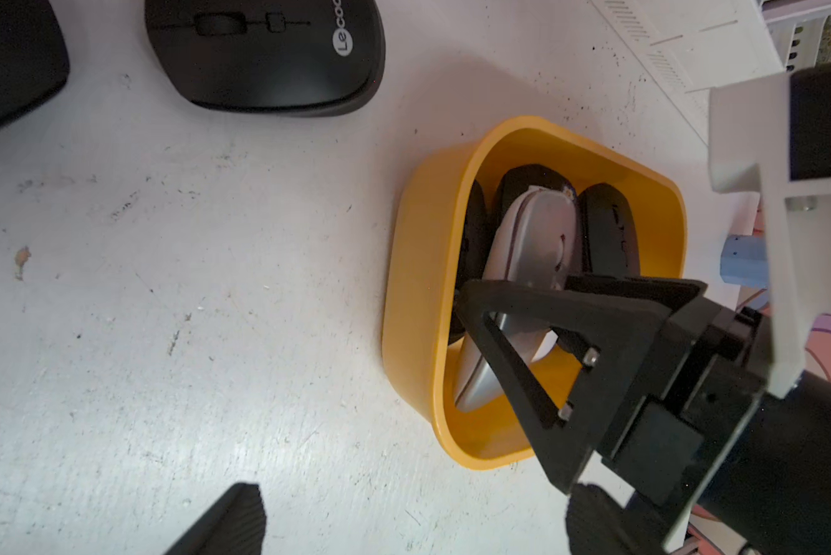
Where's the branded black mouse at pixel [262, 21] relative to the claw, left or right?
left
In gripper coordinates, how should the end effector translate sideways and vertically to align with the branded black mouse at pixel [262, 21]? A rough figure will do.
left: 6 cm / up: 10 cm
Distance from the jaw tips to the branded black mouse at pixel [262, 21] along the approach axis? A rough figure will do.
12 cm
